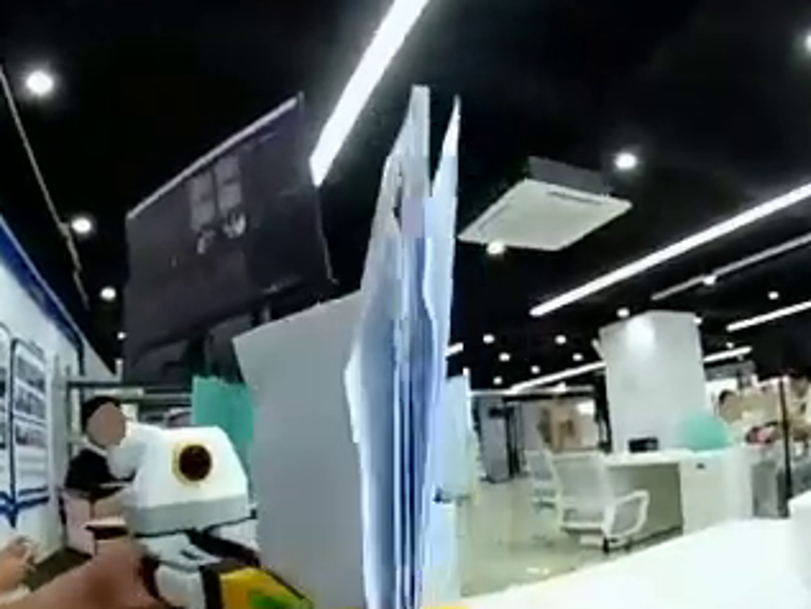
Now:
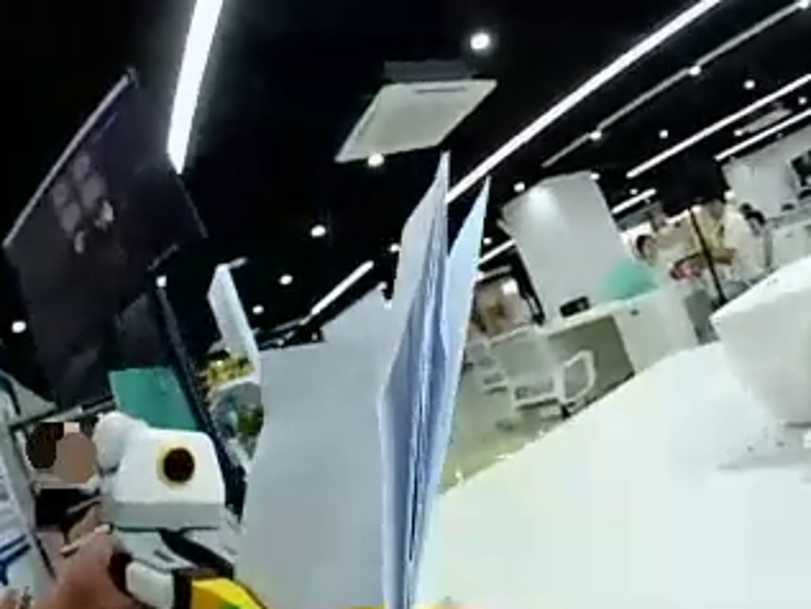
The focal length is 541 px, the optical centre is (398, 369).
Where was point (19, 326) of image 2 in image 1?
[108, 293]
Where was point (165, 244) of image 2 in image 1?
[287, 273]
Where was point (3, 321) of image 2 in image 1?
[95, 283]
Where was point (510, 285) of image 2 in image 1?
[587, 405]
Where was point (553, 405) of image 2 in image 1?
[597, 535]
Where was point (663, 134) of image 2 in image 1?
[773, 295]
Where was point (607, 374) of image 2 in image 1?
[657, 521]
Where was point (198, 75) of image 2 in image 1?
[356, 108]
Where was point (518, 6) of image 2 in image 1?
[669, 134]
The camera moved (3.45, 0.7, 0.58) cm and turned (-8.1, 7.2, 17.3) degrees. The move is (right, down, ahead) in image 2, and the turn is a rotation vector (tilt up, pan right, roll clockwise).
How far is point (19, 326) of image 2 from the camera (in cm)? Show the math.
In image 1: (108, 293)
Lens distortion: too large to triangulate
Depth by eye ≈ 435.4 cm
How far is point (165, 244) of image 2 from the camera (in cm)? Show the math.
In image 1: (287, 273)
Lens distortion: too large to triangulate
Depth by eye ≈ 81.7 cm
